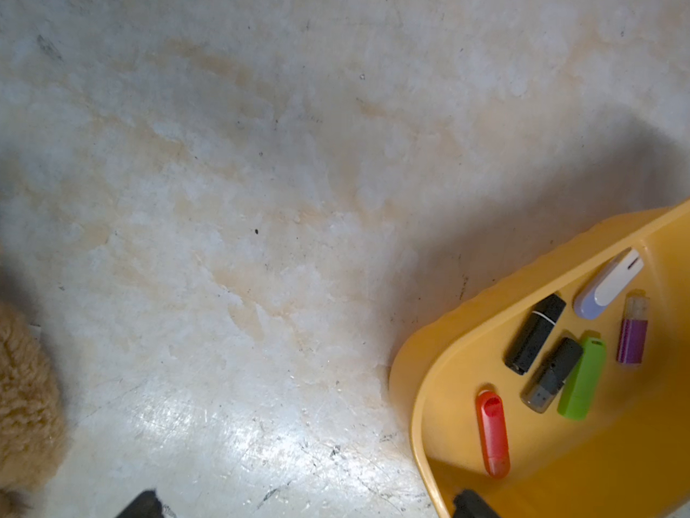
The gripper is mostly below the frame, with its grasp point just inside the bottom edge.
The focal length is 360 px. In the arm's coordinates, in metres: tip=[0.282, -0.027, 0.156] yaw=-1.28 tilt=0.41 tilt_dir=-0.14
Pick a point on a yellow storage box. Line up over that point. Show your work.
Yellow storage box: pixel (685, 412)
Going straight down, the gripper lands at: (278, 362)
Offset right in the image ~ 0.276 m
Offset up in the image ~ -0.038 m
Image right, in the arm's axes = (cos(yaw), sin(yaw)) = (cos(-1.28), sin(-1.28)) = (0.287, -0.958)
Image up, in the arm's axes = (-sin(yaw), cos(yaw)) = (0.958, 0.287)
Move = offset right * image right + offset up * image up = 0.276 * (0.287, -0.958) + (-0.038) * (0.958, 0.287) = (0.043, -0.275) m
Target = tip + move = (0.282, -0.027) + (0.043, -0.275) = (0.325, -0.302) m
Distance to move = sqrt(0.043**2 + (-0.275)**2) = 0.278 m
Lined up before moving (within 0.02 m)? 0.278 >= 0.02, so no
